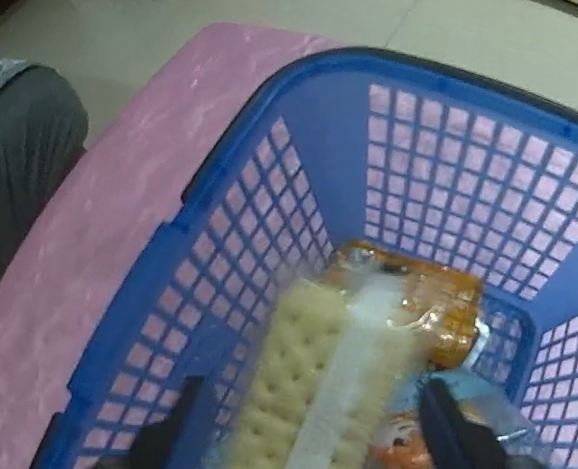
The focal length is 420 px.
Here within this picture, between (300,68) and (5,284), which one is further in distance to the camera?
(5,284)

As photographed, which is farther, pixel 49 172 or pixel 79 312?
pixel 49 172

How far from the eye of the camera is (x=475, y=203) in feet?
0.608

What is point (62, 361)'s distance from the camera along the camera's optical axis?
255 mm

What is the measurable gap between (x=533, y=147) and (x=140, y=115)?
1.060 feet

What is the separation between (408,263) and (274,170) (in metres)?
0.108

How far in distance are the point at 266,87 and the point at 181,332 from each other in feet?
0.325

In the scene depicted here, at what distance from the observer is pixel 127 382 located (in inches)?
5.55

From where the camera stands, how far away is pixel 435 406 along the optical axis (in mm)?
95

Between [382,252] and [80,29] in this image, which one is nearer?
[382,252]

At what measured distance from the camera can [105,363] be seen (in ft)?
0.386

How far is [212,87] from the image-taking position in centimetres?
35.6

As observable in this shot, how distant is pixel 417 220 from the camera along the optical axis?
0.714 feet

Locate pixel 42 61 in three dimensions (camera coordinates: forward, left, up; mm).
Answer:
(1374, 992, 714)

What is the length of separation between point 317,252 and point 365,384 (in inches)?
5.23

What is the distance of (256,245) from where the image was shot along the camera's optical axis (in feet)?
0.585

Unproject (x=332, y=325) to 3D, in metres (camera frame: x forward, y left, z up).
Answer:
(0.112, -0.012, -0.025)
